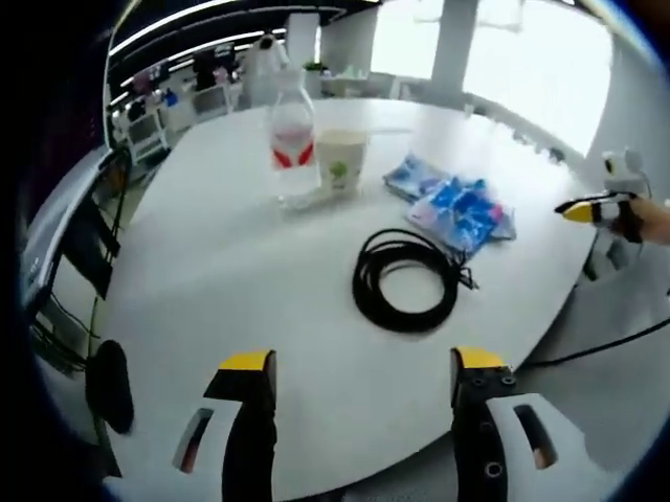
[INFO] the spot at column 345, row 141 depth beyond the spot at column 428, row 339: 88 millimetres
[INFO] the spot at column 501, row 241 depth estimate: 279 millimetres
[INFO] dist the spot at column 514, row 312 to the spot at column 428, row 339: 118 millimetres
[INFO] closer one (the spot at column 265, row 238, the spot at column 488, row 101): The spot at column 265, row 238
[INFO] the spot at column 523, row 338–the spot at column 265, row 238 distance: 315 millimetres
[INFO] the spot at column 523, row 338 depth (from camera): 180 millimetres
